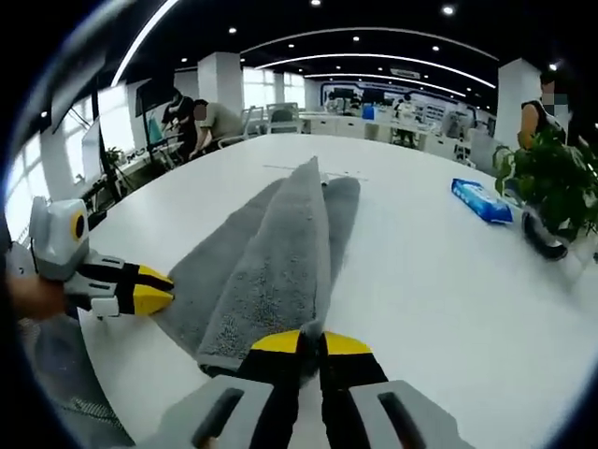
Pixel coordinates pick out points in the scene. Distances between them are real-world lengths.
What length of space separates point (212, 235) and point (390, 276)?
0.776ft

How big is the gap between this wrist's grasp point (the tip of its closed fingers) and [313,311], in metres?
0.009

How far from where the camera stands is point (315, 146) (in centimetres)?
72.8

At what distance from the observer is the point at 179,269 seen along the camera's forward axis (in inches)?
8.03

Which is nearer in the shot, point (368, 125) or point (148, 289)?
point (148, 289)

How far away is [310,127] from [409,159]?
6.997ft

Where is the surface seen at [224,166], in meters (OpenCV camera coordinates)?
(-0.263, -0.230, 0.561)

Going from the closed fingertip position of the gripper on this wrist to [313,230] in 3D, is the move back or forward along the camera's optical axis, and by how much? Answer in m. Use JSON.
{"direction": "forward", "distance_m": 0.054}

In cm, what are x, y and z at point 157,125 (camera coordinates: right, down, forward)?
(-125.2, -94.7, 108.6)

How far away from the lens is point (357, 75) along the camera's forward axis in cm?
445.0

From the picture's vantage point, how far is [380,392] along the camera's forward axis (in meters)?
0.050

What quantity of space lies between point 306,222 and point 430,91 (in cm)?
691.6

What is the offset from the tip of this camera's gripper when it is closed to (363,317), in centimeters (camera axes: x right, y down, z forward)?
(4.0, 1.5, 3.5)

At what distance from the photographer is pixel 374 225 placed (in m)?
0.277

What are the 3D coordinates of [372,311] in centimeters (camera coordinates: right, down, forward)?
(6.0, 6.7, 16.7)

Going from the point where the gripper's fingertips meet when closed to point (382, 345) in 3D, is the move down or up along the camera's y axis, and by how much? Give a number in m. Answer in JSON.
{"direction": "down", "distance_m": 0.033}

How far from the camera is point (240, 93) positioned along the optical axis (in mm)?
2970

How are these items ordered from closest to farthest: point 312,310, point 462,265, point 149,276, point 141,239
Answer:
point 312,310
point 149,276
point 462,265
point 141,239

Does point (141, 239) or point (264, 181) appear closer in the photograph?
point (141, 239)

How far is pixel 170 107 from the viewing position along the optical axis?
1424mm

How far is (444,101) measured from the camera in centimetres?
386.8

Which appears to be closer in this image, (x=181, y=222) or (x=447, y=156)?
(x=181, y=222)

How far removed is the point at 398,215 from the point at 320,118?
2487 mm

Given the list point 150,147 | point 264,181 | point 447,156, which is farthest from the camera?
point 447,156

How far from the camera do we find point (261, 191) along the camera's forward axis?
0.365 metres

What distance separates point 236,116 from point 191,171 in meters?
1.566

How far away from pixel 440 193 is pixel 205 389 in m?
0.517
